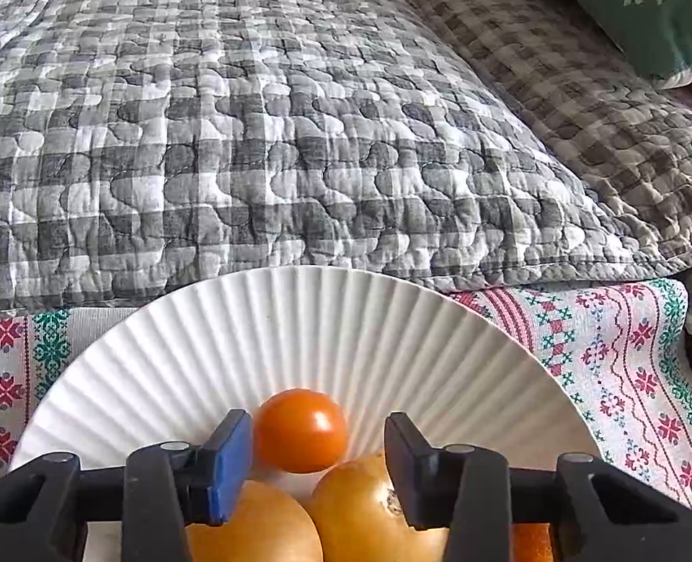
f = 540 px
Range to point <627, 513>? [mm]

roughly 78 millimetres

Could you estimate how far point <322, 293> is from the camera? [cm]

roughly 21.4 centimetres

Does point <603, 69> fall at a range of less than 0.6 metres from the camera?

yep

